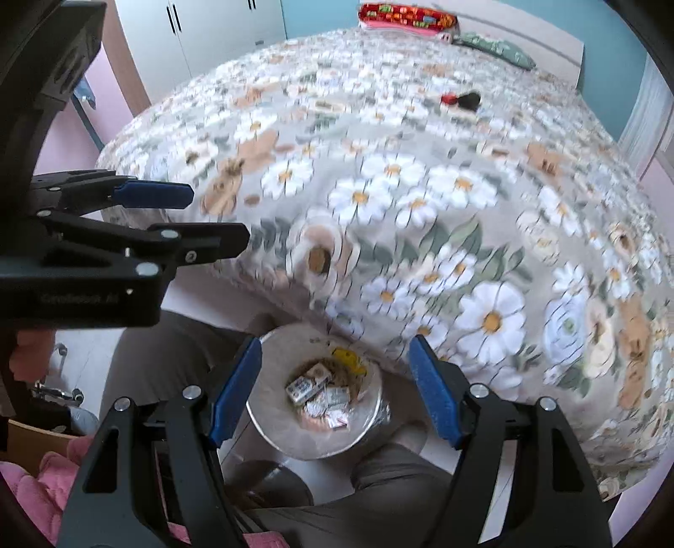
which one is more distant the bin @ (269, 413) or point (414, 109)
Reply in plain English.
The bin @ (269, 413) is more distant.
If I'm looking through this camera, how far away is point (187, 406)? Reply in plain English.
2.5 inches or so.
is point (434, 233) closer than 18 inches to the camera
yes
Calculate the distance from the bin @ (269, 413) to point (328, 382). Reply in plain English.
About 8.1 inches apart.
is point (328, 382) more distant from the lens than point (472, 304)
yes
